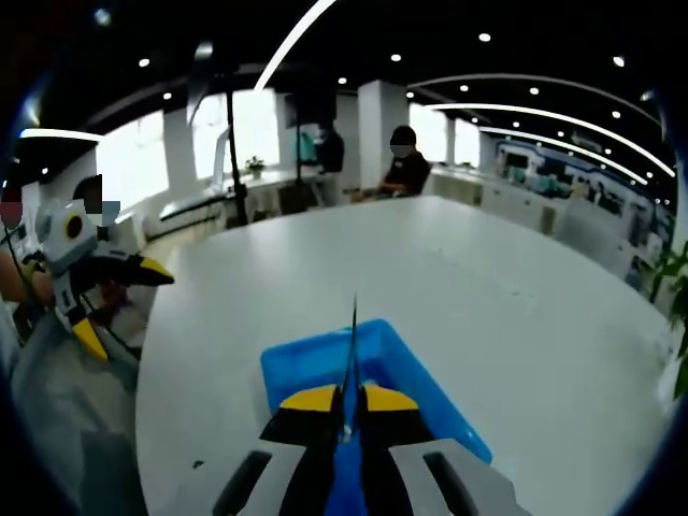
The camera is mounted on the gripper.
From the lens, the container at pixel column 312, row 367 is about 0.21 m away.
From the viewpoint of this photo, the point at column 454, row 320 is 0.29 m away.
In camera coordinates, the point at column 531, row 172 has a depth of 3.39 m.
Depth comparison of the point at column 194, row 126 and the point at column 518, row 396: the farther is the point at column 194, row 126.
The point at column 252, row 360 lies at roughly 0.24 m from the camera.
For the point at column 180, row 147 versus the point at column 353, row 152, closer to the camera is the point at column 180, row 147.
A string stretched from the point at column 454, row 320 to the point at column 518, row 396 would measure 0.15 m.
